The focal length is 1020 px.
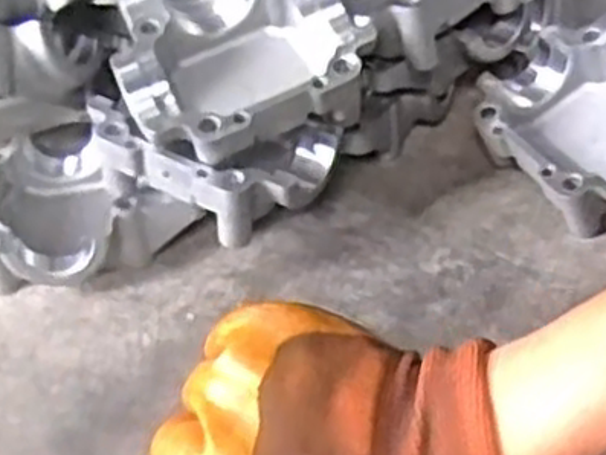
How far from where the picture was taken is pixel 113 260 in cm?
61.0

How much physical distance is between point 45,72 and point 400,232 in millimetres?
232

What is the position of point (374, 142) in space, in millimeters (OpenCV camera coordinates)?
(46, -54, 644)

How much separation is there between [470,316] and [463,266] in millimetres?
44

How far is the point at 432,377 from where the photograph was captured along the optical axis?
14.72 inches

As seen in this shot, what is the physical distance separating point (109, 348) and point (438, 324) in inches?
7.07

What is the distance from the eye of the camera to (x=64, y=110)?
2.137ft

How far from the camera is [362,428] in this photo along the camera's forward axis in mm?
363

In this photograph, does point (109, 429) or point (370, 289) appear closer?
point (109, 429)

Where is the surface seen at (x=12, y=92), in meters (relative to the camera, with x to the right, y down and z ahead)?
(-0.168, -0.079, 0.595)

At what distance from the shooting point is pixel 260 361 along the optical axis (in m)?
0.371

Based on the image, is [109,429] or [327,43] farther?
[327,43]

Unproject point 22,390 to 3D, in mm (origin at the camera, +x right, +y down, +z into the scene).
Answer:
(-147, 85, 538)

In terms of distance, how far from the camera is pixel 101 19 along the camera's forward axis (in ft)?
2.251

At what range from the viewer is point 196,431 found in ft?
1.220

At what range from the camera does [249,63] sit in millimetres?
602

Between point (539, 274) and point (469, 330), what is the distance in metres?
0.059

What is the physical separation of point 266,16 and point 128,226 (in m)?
0.148

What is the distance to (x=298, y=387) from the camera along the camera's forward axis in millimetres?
366

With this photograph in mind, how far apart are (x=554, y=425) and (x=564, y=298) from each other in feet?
0.666
